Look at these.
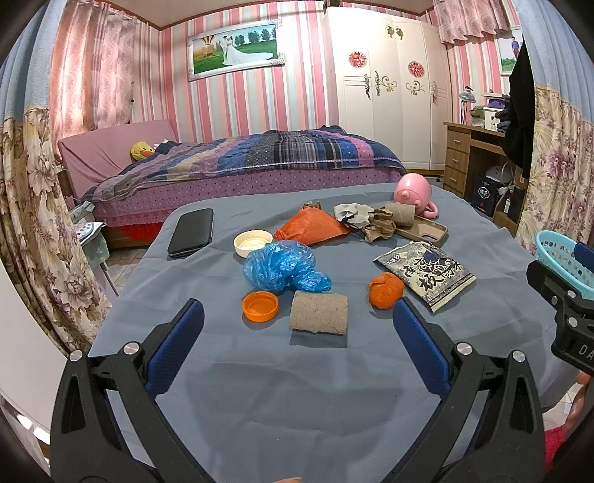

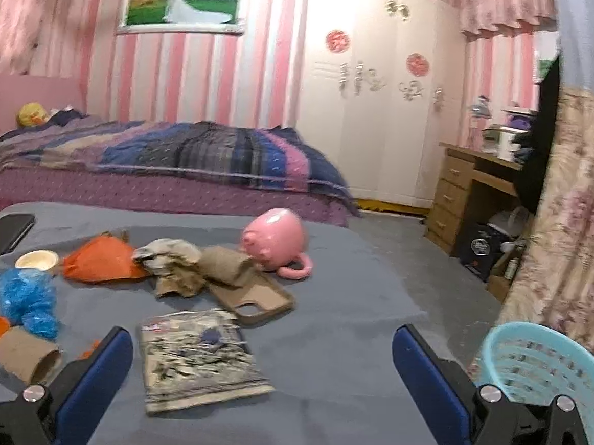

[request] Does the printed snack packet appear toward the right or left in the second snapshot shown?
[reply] left
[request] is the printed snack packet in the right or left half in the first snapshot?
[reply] right
